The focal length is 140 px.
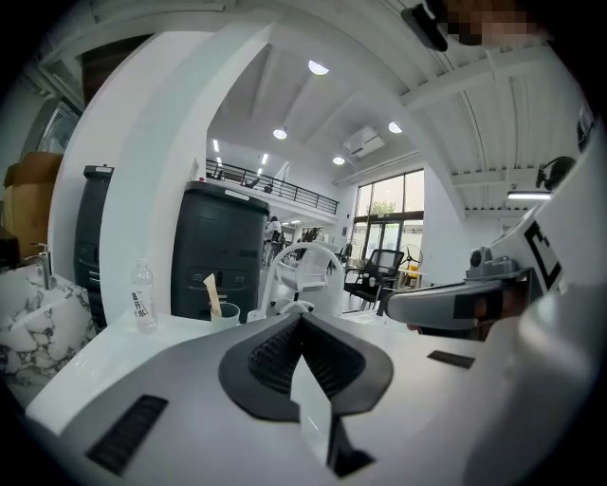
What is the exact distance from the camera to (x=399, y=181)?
15.473 ft

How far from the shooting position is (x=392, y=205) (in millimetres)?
4955

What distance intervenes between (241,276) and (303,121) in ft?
19.48

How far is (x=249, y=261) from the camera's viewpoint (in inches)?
31.71

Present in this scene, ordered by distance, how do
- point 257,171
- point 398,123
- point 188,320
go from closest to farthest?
1. point 188,320
2. point 398,123
3. point 257,171

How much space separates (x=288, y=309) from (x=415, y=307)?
1699 mm

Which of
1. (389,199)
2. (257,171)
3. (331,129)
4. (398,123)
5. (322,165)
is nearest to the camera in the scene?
(398,123)

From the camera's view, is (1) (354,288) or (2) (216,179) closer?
(1) (354,288)

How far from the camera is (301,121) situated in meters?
4.36

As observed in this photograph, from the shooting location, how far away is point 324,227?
738.2 centimetres

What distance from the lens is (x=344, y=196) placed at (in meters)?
6.95

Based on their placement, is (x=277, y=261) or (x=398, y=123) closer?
(x=277, y=261)

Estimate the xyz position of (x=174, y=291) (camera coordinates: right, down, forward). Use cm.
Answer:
(-61.8, 23.8, 54.4)

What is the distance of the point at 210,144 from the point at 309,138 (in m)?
4.09

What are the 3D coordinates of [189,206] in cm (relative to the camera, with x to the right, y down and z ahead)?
(-53.1, -17.6, 57.2)

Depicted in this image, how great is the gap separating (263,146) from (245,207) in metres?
5.95

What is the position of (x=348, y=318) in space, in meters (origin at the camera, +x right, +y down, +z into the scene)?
(0.256, 0.402, 0.692)

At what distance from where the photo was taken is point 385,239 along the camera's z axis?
5.07 metres

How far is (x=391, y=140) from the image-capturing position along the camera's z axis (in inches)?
161.67

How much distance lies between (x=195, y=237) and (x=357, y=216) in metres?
6.73

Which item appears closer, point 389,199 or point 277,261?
point 277,261

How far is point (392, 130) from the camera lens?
344.4 centimetres

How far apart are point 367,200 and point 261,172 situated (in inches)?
194.59
